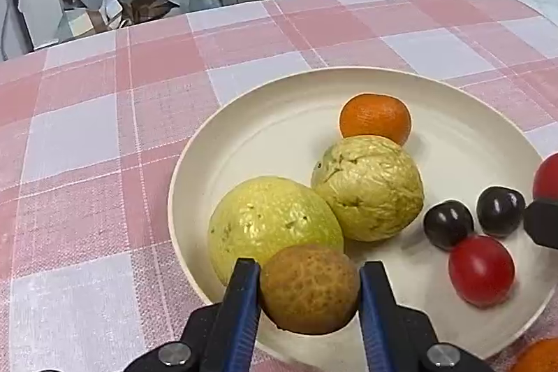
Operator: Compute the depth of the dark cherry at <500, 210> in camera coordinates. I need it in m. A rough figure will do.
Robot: around 0.19 m
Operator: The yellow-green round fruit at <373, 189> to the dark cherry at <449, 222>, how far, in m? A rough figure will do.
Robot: around 0.04 m
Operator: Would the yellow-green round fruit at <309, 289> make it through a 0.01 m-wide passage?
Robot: no
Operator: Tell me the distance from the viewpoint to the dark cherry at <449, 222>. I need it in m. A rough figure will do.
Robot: around 0.19 m
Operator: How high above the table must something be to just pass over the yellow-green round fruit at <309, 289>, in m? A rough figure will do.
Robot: around 0.07 m
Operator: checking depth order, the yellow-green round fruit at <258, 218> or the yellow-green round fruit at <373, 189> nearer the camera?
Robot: the yellow-green round fruit at <258, 218>
